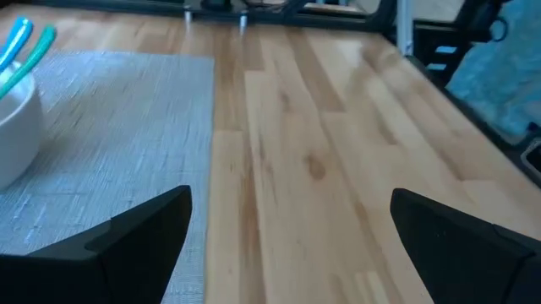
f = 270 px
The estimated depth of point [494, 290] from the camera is 65 millimetres.
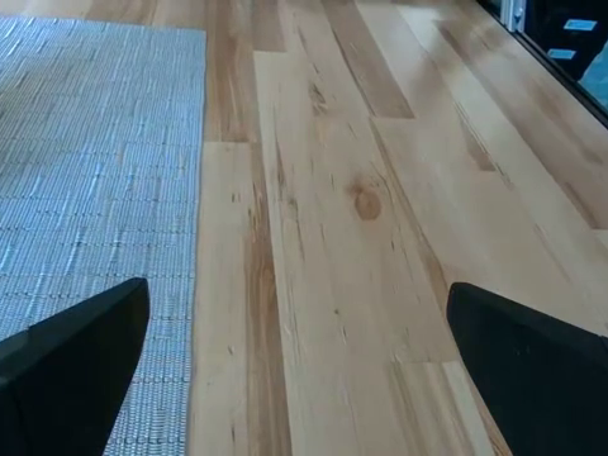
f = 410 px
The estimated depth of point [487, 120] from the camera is 376 millimetres.
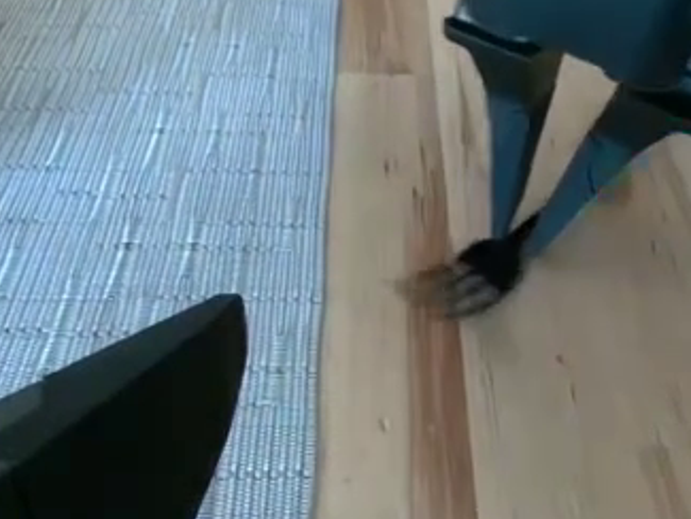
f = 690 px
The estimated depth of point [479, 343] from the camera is 214 millimetres.
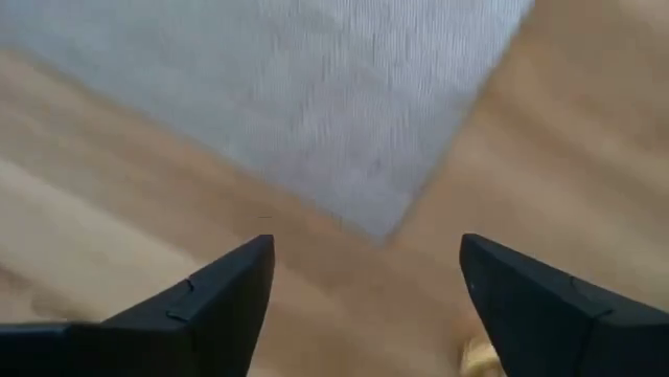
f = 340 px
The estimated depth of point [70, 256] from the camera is 140 millimetres.
